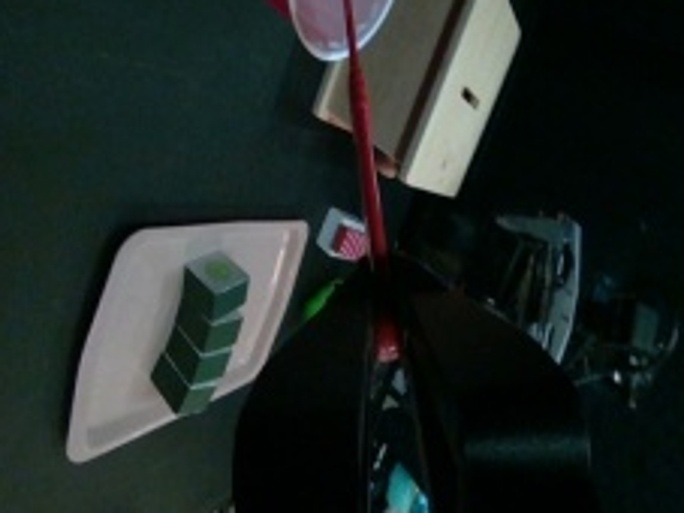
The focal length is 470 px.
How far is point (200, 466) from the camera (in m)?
0.512
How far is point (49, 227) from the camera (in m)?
0.269
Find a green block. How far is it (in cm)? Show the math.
Pixel: (215, 288)
Edge pixels: (186, 283), (246, 289)
Apparent span = √((246 − 186)² + (289 − 283)²) = 60 px
Real span ≈ 4.6 cm
Distance from the camera = focal length × real span / apparent span = 470 × 4.6 / 60 = 36.0 cm
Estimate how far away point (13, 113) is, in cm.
23.2
